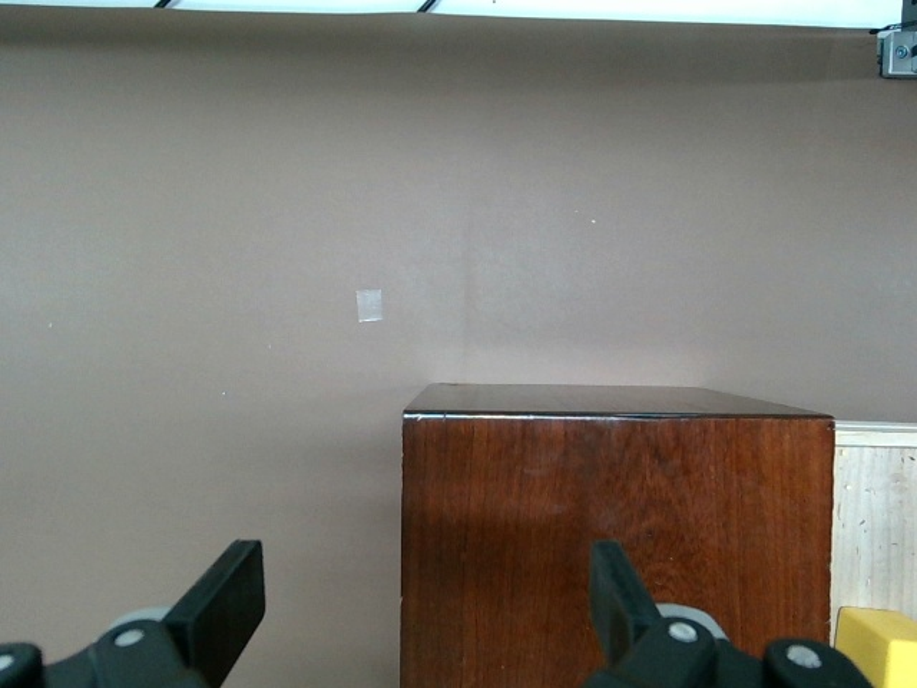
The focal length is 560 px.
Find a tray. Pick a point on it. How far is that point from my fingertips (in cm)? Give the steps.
Where the fingertips would meet: pixel (428, 560), depth ~ 16.4 cm
Tray: pixel (873, 518), depth ~ 41.9 cm
Forward = object depth - fingertip depth = 41.9 - 16.4 = 25.5 cm
Right of the fingertips ~ 32.3 cm
Down from the fingertips ~ 6.6 cm
Total distance = sqrt(forward**2 + right**2 + down**2) = sqrt(25.5**2 + 32.3**2 + 6.6**2) = 41.7 cm
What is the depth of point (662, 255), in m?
0.534
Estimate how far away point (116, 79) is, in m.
0.534
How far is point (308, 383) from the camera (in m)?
0.537
